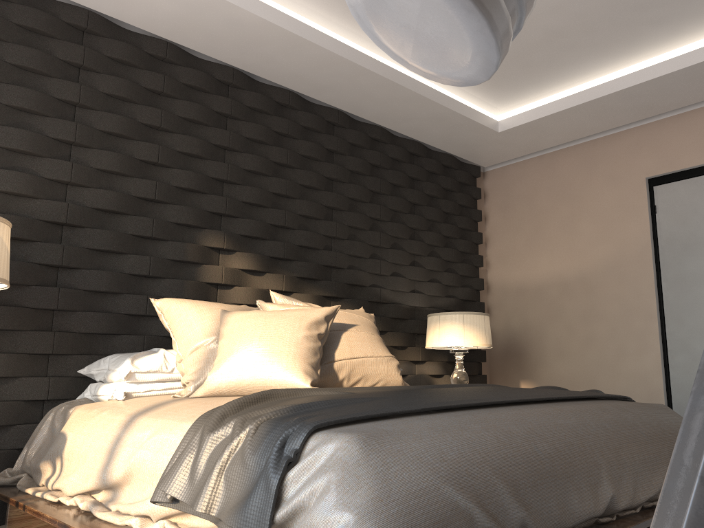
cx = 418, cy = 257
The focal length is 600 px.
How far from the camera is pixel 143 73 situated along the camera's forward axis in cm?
319

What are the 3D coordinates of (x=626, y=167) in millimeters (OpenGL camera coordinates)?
(1554, 676, -4512)

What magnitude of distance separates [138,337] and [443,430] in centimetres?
207

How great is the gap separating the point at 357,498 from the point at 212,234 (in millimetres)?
2467

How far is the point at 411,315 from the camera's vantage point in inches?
175

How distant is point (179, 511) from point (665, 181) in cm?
384

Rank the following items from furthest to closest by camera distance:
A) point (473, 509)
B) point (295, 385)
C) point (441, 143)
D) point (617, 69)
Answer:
point (441, 143) → point (617, 69) → point (295, 385) → point (473, 509)

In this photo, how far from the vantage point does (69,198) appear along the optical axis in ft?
9.40

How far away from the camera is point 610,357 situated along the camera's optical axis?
4.40m

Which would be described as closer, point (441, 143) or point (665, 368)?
point (665, 368)

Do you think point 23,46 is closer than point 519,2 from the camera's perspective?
No

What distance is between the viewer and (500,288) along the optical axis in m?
5.18

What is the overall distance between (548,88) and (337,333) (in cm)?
257

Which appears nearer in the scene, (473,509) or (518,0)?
(518,0)

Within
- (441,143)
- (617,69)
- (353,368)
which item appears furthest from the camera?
(441,143)

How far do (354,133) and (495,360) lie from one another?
7.33 ft

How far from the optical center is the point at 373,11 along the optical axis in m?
0.22

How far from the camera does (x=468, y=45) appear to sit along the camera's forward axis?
211 millimetres

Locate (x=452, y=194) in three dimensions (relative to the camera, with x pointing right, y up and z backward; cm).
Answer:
(28, 52, -501)

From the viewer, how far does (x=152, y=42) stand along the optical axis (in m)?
3.25

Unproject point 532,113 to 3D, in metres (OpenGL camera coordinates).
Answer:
(0.83, 1.05, -4.39)

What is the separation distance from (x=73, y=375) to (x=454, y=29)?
3.06 m

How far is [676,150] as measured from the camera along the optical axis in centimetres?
427
